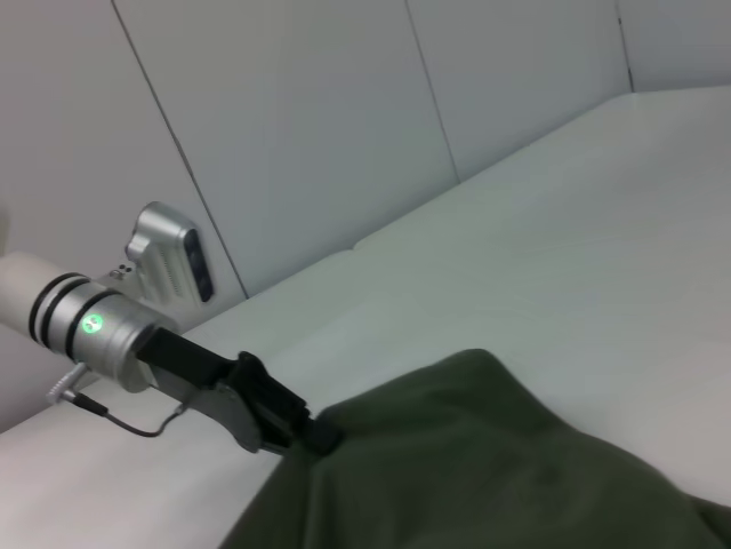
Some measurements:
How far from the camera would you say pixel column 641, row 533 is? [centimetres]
Looks like 35.3 cm.
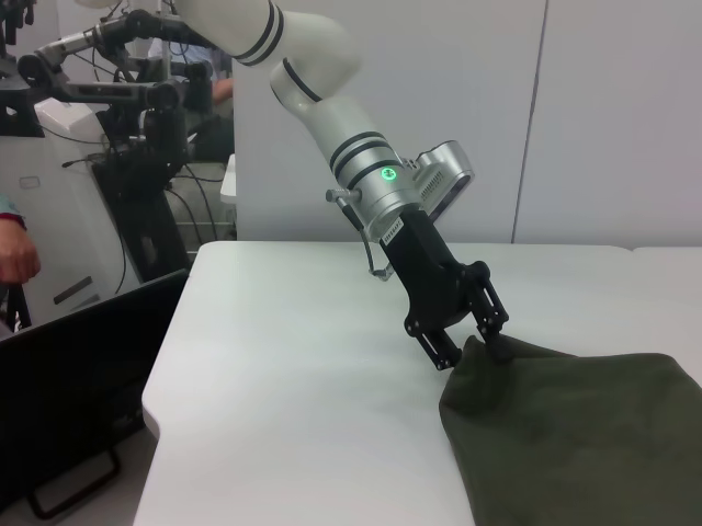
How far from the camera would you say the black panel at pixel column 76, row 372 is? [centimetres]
Looks like 71.6 cm.
